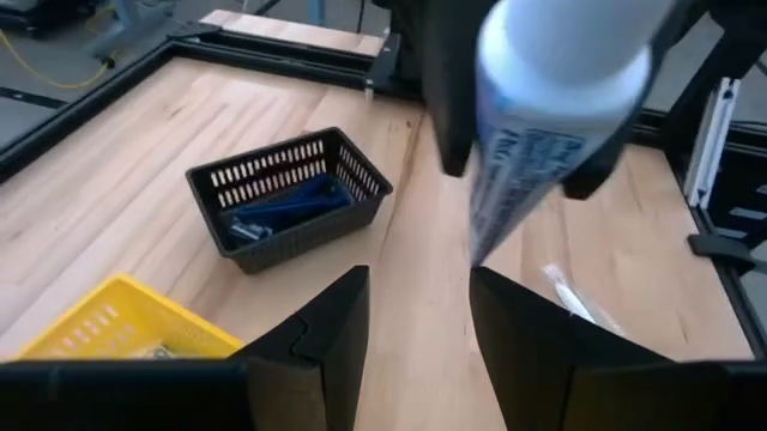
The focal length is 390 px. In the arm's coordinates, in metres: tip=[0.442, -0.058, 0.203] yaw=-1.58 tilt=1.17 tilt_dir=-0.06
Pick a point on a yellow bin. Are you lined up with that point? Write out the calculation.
Yellow bin: at (124, 321)
Going straight down, the gripper lands at: (422, 286)
Offset right in the picture ≈ -0.181 m
Offset up in the picture ≈ 0.082 m (measured in the arm's xy plane; from this camera angle, the point appears below the landing spot)
Picture right, in the arm's axes = (cos(yaw), sin(yaw)) = (cos(-1.58), sin(-1.58)) = (-0.009, -1.000)
Picture up, in the arm's axes = (-sin(yaw), cos(yaw)) = (1.000, -0.009)
Move = offset right × picture right + offset up × picture up = -0.181 × (-0.009, -1.000) + 0.082 × (1.000, -0.009) = (0.084, 0.180) m
Target = tip + move = (0.442, -0.058) + (0.084, 0.180) = (0.526, 0.122) m
Distance to move = √(0.084² + 0.180²) = 0.199 m
Lined up (within 0.02 m)? 0.199 ≥ 0.02, so no
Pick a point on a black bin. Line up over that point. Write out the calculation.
Black bin: at (246, 178)
Going straight down, the gripper lands at: (422, 286)
Offset right in the picture ≈ -0.131 m
Offset up in the picture ≈ 0.235 m
Picture right, in the arm's axes = (cos(yaw), sin(yaw)) = (cos(-1.58), sin(-1.58)) = (-0.009, -1.000)
Picture up, in the arm's axes = (-sin(yaw), cos(yaw)) = (1.000, -0.009)
Move = offset right × picture right + offset up × picture up = -0.131 × (-0.009, -1.000) + 0.235 × (1.000, -0.009) = (0.236, 0.129) m
Target = tip + move = (0.442, -0.058) + (0.236, 0.129) = (0.678, 0.071) m
Distance to move = √(0.236² + 0.129²) = 0.269 m
Lined up already (within 0.02 m)? 0.269 ≥ 0.02, so no
